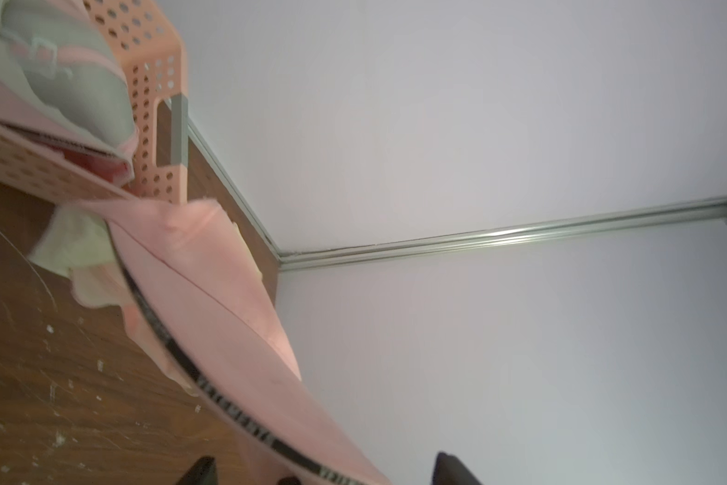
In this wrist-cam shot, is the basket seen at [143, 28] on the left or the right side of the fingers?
left

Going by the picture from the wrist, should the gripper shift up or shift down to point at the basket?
up

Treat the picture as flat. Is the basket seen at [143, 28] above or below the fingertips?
above

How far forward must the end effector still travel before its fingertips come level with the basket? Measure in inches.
13.4

